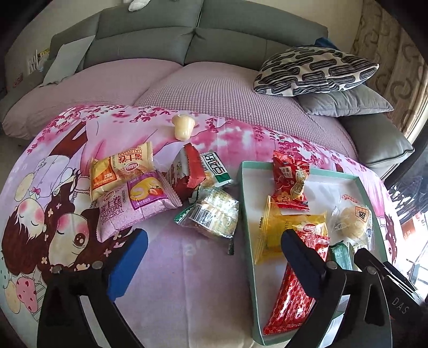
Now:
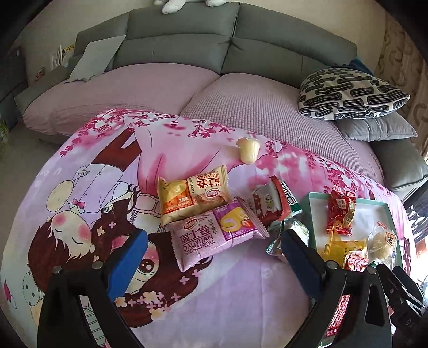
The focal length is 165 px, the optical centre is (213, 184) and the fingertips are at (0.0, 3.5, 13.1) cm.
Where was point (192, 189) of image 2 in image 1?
[113, 164]
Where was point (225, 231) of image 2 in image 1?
[132, 199]
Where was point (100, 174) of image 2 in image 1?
[54, 163]
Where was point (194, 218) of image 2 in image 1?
[112, 190]
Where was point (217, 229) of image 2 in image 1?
[126, 198]
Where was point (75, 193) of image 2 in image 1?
[34, 182]
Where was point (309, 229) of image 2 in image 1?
[240, 199]
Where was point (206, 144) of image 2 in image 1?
[145, 126]
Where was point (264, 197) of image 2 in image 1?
[176, 165]
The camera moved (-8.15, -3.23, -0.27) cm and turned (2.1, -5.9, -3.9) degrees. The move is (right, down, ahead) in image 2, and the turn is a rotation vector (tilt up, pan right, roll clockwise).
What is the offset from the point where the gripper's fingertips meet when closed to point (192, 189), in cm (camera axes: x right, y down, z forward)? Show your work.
In image 1: (113, 164)
Lens distortion: too large to triangulate
Depth ~ 19.9 cm
Right of the camera = (x - centre x) * depth / focal length = (192 - 213) * 19.9 / 165 = -2.5 cm
Down from the camera = (y - centre y) * depth / focal length = (189 - 184) * 19.9 / 165 = 0.6 cm
Offset = (right, down, depth) - fingertips = (-2.5, 0.6, 19.9) - (0.0, 3.5, 13.1) = (-2.5, -2.9, 6.8) cm
Between the fingers? no
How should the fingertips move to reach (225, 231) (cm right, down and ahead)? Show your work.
In image 1: (132, 199)
Lens distortion: too large to triangulate
Depth ~ 16.7 cm
Right of the camera = (x - centre x) * depth / focal length = (225 - 213) * 16.7 / 165 = 1.2 cm
Down from the camera = (y - centre y) * depth / focal length = (231 - 184) * 16.7 / 165 = 4.8 cm
Offset = (right, down, depth) - fingertips = (1.2, 4.8, 16.7) - (0.0, 3.5, 13.1) = (1.2, 1.3, 3.6) cm
Between the fingers? no
